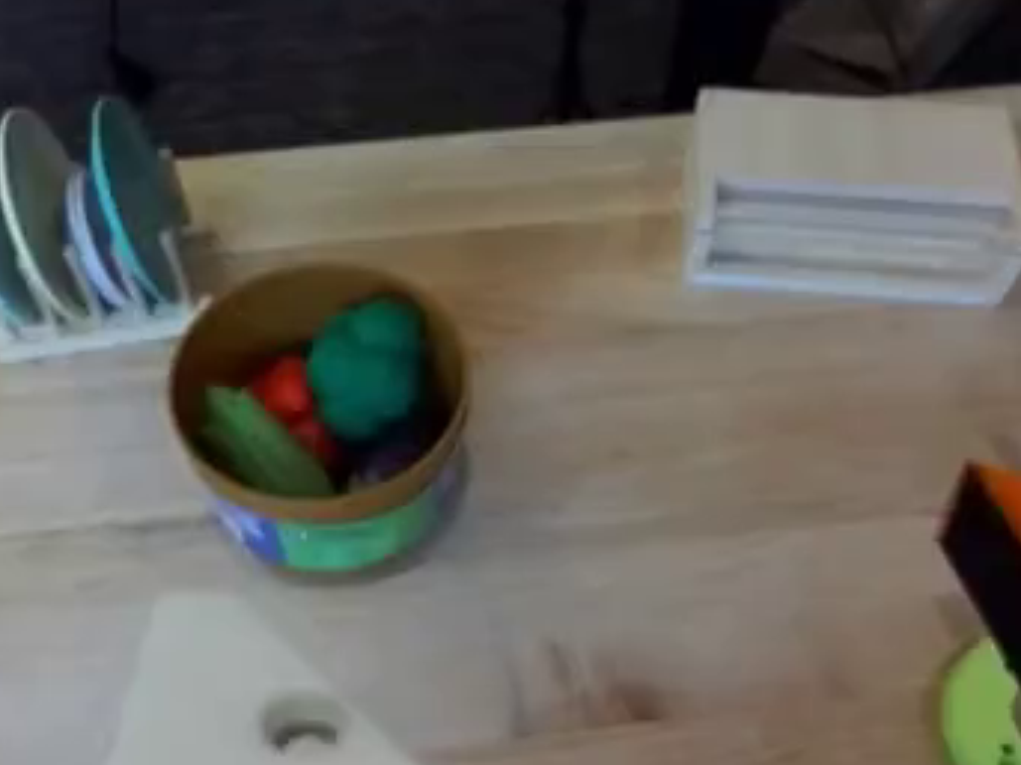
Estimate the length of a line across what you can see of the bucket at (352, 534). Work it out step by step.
Actual size: about 15.2 cm
Edges: (319, 266), (319, 575)
Apparent size = 575 - 266 = 309 px
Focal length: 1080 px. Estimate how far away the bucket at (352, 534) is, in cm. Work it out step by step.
Distance = focal length * actual size / apparent size = 1080 * 15.2 / 309 = 53.1 cm
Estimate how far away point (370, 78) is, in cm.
211.9
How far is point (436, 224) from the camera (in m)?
0.681
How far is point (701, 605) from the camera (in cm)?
53.9
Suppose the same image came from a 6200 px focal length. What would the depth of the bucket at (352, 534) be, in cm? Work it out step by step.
Distance = focal length * actual size / apparent size = 6200 * 15.2 / 309 = 305.0 cm
